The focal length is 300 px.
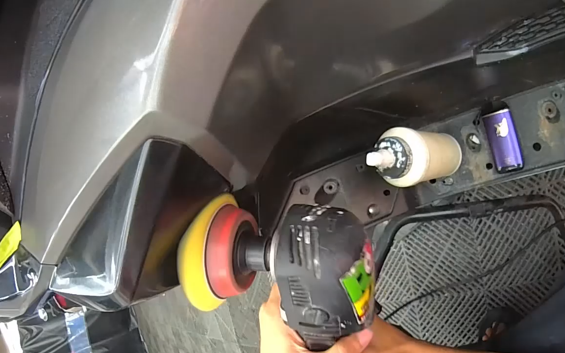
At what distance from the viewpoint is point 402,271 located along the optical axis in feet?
2.38

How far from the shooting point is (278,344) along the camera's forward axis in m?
0.23

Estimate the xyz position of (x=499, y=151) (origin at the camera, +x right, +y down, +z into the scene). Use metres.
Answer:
(0.284, -0.045, 0.322)

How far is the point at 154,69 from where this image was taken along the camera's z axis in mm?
128

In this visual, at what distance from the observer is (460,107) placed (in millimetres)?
333

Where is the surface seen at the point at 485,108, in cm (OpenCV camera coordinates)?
(26.3, -9.9, 32.5)

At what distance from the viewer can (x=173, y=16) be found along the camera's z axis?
120mm

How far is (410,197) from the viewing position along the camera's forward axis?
41.0 centimetres

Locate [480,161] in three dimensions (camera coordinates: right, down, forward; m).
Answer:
(0.269, -0.031, 0.349)

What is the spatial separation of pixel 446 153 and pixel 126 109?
1.094 ft

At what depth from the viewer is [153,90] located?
0.431 ft

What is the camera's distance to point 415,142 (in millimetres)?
284

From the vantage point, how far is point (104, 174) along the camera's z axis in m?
0.14
